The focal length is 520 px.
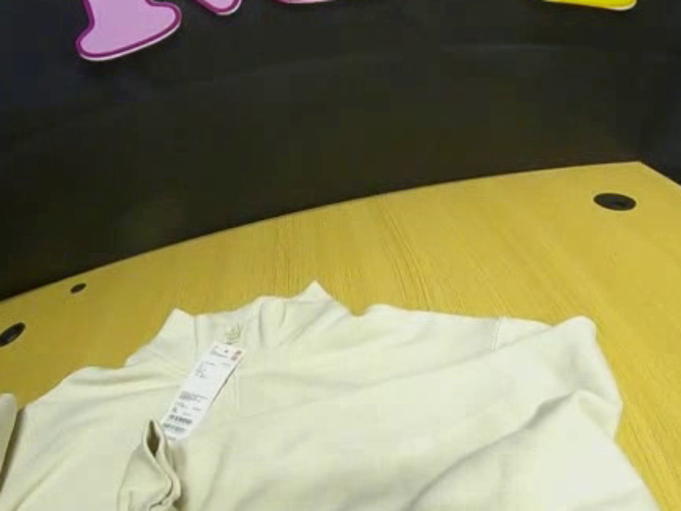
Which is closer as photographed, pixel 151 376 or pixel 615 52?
pixel 151 376

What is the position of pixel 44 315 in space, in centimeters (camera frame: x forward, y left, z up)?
(63.6, 42.6, -7.7)

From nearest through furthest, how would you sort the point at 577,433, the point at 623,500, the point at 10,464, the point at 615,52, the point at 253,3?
the point at 623,500 → the point at 577,433 → the point at 10,464 → the point at 253,3 → the point at 615,52

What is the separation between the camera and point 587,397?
265 mm

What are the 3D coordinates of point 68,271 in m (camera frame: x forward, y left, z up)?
(0.700, 0.415, -0.008)

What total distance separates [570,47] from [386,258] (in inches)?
16.70

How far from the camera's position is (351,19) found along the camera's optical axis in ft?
1.722

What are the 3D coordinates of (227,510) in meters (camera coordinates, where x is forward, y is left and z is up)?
(0.273, 0.071, -0.180)

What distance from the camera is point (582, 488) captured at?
221 millimetres

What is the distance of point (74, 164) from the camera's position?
57.7 centimetres

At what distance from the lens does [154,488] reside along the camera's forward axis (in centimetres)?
27.7

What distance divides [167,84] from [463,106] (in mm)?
363

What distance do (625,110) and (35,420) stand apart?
2.910 feet

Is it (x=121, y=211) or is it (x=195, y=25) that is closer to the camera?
(x=195, y=25)

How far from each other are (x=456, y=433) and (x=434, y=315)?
150mm

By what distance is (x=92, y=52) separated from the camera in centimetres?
47.7

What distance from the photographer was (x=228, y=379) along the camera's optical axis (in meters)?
0.412

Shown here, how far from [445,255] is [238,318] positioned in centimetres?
23.6

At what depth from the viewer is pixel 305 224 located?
0.692 m

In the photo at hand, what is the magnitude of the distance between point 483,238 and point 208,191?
1.176 feet

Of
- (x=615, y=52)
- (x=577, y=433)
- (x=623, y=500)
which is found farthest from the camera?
(x=615, y=52)

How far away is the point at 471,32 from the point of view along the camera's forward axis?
0.555 m
